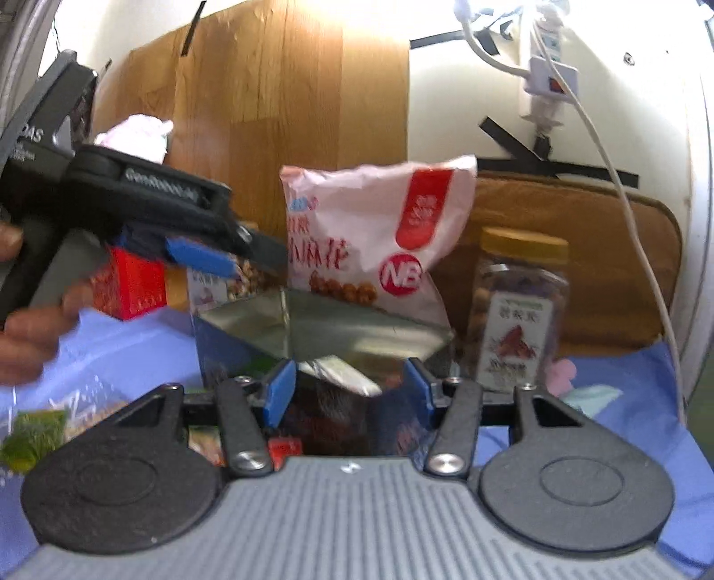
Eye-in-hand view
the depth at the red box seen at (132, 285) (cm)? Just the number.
45

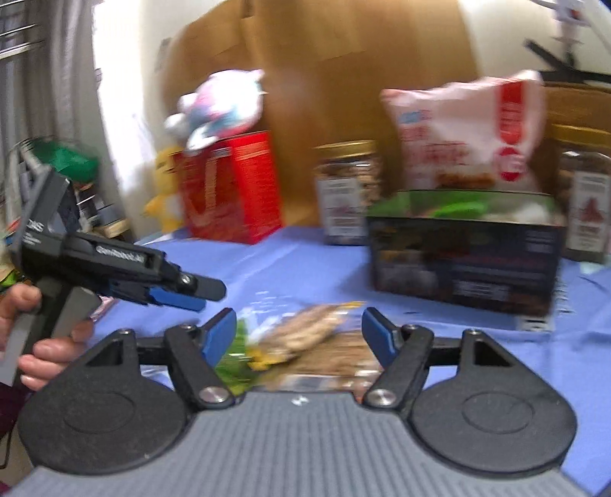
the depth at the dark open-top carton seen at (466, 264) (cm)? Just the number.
23

